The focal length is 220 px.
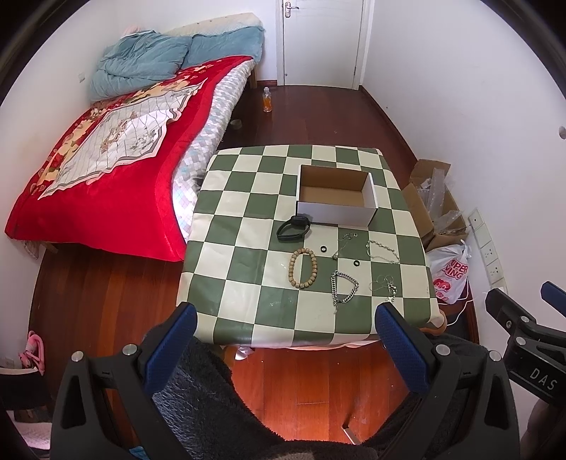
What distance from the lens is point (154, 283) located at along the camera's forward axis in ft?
2.904

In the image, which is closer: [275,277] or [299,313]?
[299,313]

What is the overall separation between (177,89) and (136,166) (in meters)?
0.857

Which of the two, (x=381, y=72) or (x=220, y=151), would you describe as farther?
(x=381, y=72)

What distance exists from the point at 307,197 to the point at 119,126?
113.6 centimetres

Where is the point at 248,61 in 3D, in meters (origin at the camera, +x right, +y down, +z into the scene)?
(-0.297, -1.459, 1.315)

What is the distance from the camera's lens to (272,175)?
593 millimetres

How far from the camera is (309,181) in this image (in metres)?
0.550

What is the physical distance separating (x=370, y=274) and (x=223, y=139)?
4.689ft

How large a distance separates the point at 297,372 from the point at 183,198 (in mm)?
716

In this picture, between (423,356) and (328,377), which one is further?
(328,377)

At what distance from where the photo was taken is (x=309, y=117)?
159.3 centimetres

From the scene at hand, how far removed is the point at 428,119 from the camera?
98.6cm

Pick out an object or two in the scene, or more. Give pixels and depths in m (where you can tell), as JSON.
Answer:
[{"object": "red-covered bed", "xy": [106, 170], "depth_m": 0.572}, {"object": "black band", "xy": [293, 228]}, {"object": "heavy silver chain", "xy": [342, 288]}, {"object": "wooden bead bracelet", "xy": [303, 268]}, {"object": "shallow cardboard box", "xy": [334, 209], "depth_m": 0.458}]

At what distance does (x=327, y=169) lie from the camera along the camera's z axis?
51.0 cm

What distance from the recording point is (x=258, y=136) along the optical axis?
143.9cm

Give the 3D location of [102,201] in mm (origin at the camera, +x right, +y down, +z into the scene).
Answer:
(-610, -130, 529)

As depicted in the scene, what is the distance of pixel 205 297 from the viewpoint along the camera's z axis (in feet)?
1.374
